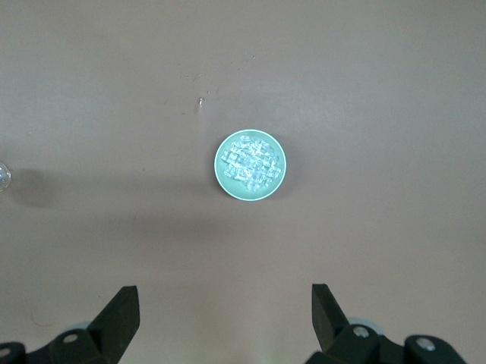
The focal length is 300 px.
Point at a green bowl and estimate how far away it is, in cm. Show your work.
Pixel: (235, 189)
Edge pixels: (214, 165), (285, 165)
Apparent size = 285 − 214 = 71 px
True size ≈ 13.7 cm
Depth = focal length × true size ÷ apparent size = 300 × 13.7 ÷ 71 = 57.9 cm
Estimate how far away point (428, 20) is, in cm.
55.7
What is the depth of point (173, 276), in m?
0.642
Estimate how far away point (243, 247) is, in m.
0.630
